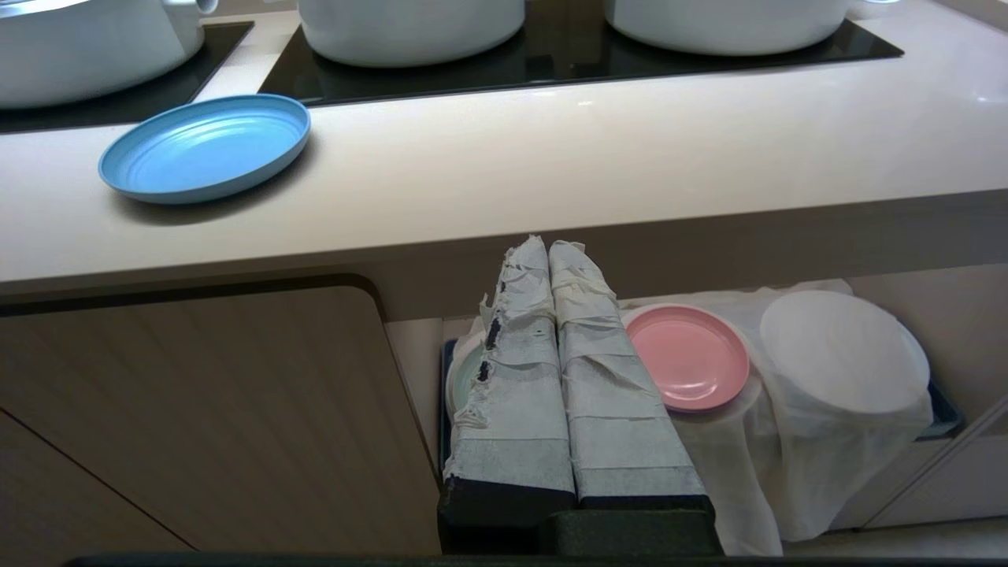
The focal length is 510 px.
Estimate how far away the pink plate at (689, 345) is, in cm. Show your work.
Real size ~ 18.9 cm
Edge pixels: (669, 304), (720, 406)
Apparent size = sqrt((720 - 669)**2 + (406 - 304)**2) = 114 px
Distance from the camera = focal length * real size / apparent size = 510 * 18.9 / 114 = 84.6 cm
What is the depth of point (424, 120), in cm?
55.7
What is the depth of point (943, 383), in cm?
78.9
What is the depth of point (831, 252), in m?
0.454
